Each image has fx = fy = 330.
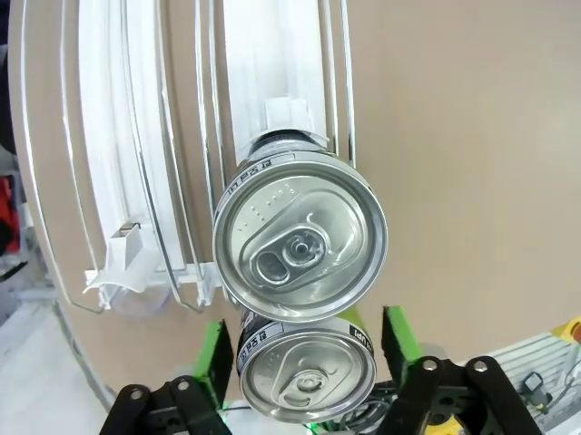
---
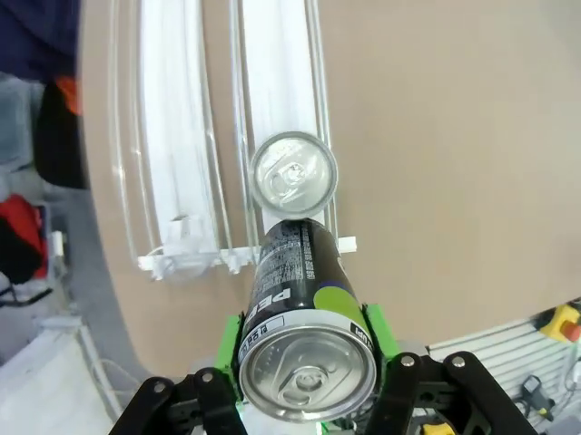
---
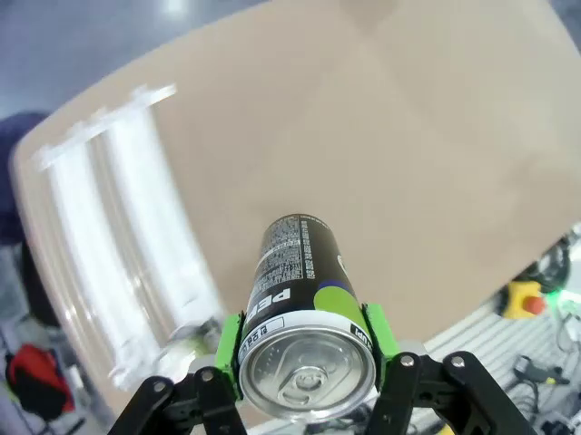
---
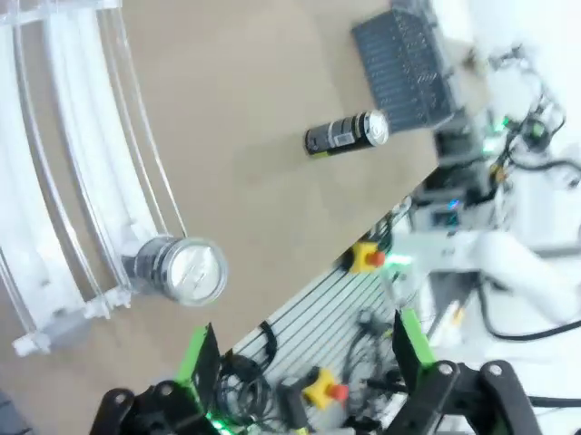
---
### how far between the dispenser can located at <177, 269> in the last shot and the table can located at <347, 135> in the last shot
about 35.7 cm

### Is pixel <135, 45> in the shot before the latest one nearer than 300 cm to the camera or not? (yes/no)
yes

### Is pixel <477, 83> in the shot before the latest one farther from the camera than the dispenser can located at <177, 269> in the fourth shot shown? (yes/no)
yes

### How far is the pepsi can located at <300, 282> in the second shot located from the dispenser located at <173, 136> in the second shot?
about 25.6 cm

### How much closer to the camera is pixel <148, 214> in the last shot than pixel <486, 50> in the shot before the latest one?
10.9 cm

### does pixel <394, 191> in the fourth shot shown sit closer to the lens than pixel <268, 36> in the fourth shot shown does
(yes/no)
no

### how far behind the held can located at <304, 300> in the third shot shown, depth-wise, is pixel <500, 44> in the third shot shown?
about 34.3 cm

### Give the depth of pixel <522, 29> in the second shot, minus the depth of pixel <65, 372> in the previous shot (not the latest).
-85.7 cm

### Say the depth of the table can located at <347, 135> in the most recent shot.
about 49.6 cm

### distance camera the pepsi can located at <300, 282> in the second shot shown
about 14.3 cm

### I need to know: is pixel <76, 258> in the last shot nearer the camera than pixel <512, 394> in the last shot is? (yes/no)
no

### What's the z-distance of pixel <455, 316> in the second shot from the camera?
about 39.3 cm

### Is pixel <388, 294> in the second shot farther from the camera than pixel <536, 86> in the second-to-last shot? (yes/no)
no

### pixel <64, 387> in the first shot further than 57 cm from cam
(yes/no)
yes

